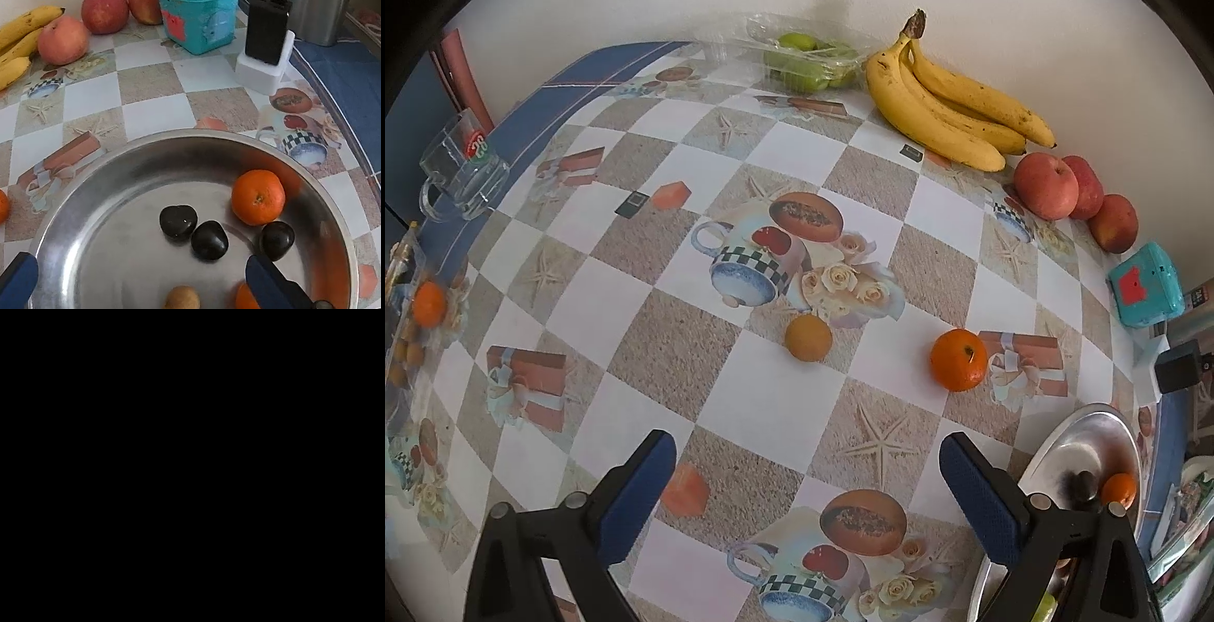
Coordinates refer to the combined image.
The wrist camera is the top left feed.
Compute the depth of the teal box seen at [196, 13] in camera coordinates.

around 24.2 cm

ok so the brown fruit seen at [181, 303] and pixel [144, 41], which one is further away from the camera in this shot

pixel [144, 41]

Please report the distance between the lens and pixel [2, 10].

around 29.6 cm

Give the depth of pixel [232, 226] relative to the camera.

around 18.4 cm

